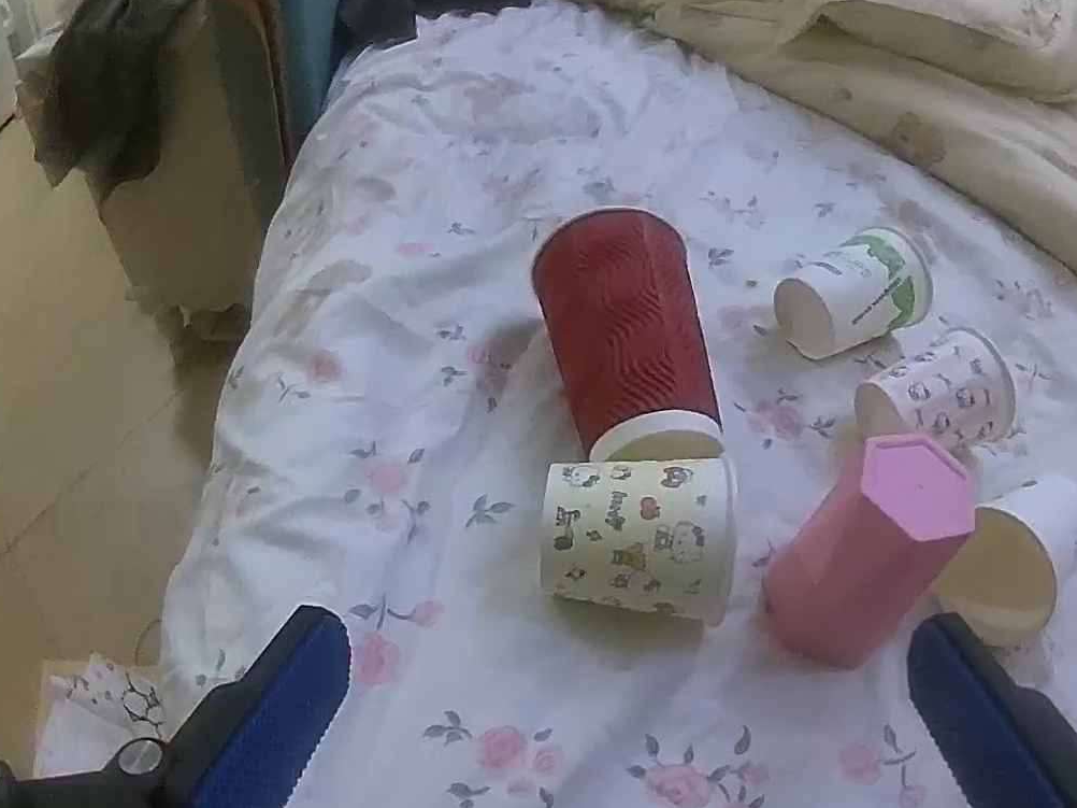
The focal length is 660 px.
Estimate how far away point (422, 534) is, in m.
0.27
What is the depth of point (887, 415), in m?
0.32
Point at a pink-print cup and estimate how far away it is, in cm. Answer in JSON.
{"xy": [938, 393], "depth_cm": 30.7}
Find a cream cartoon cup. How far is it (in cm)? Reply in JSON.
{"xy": [640, 542], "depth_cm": 23.2}
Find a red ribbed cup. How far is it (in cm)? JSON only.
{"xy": [629, 323], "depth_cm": 28.8}
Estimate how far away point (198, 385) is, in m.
0.88
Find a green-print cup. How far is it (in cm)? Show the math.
Location: (852, 289)
Opposite edges: (831, 250), (875, 339)
Size in pixels = √((875 − 831)² + (339 − 250)²) = 99 px
Real size ≈ 5.7 cm
Distance = focal length × real size / size in pixels = 660 × 5.7 / 99 = 38.0 cm
